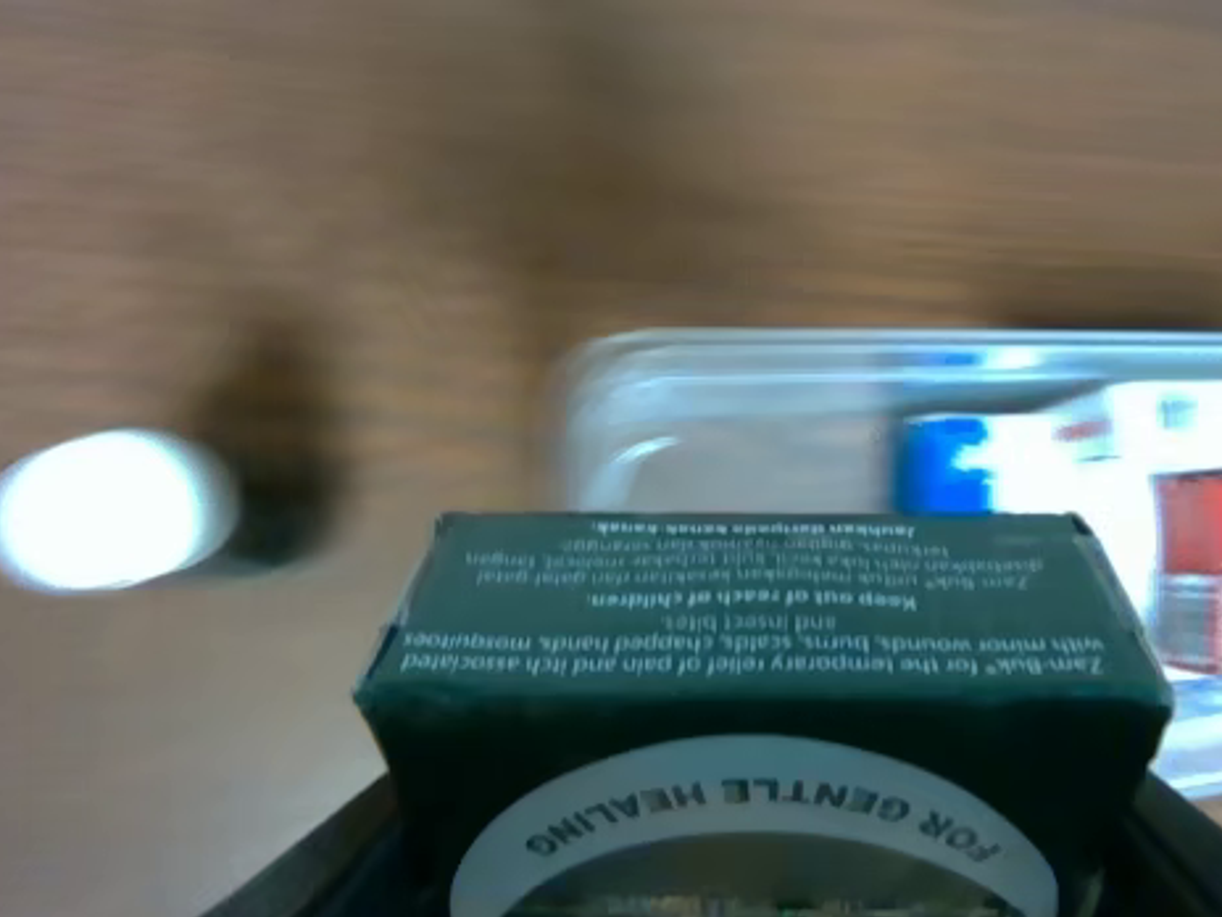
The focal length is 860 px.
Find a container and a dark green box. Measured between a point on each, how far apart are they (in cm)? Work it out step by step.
Container: pixel (725, 420), depth ≈ 31.6 cm
Dark green box: pixel (925, 641), depth ≈ 6.8 cm
Difference across the image ≈ 4.0 cm
Depth difference = 31.6 − 6.8 = 24.8 cm
Distance = √(difference across the image² + depth difference²) = √(4.0² + 24.8²) = 25.1 cm
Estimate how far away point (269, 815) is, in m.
0.267
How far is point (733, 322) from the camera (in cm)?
32.1
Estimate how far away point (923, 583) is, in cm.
7.4
